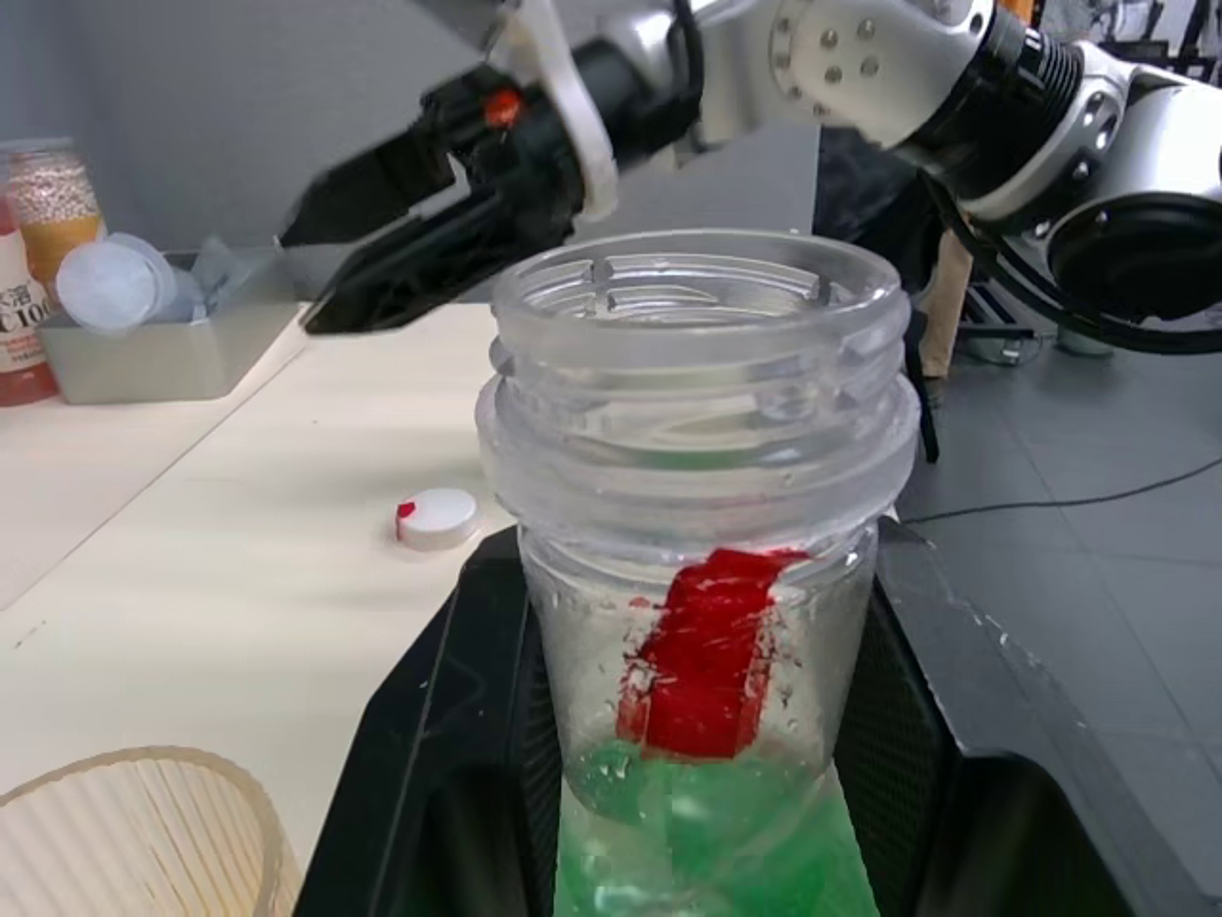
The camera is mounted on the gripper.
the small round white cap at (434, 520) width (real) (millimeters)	37
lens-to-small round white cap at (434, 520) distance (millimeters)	344
